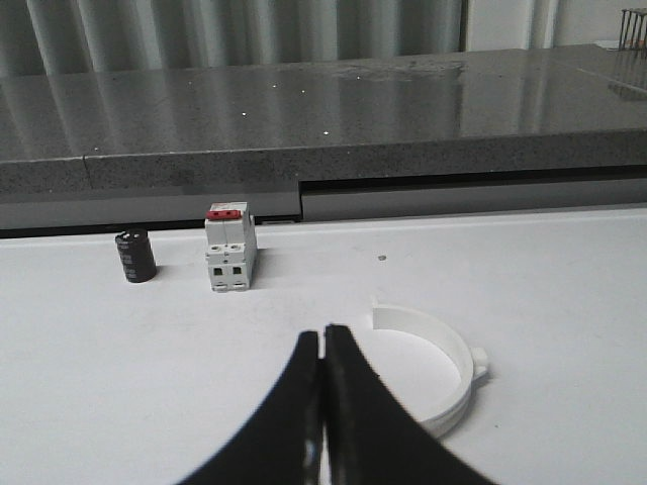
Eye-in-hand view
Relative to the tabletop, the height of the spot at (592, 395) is zero centimetres.
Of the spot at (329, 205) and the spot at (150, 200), the spot at (329, 205) is lower.
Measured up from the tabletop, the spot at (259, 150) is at ten centimetres.
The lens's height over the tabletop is twenty-six centimetres.
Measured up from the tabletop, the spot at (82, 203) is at four centimetres.
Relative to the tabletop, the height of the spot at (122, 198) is four centimetres.
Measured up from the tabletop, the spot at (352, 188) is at four centimetres.
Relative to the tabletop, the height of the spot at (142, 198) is four centimetres.
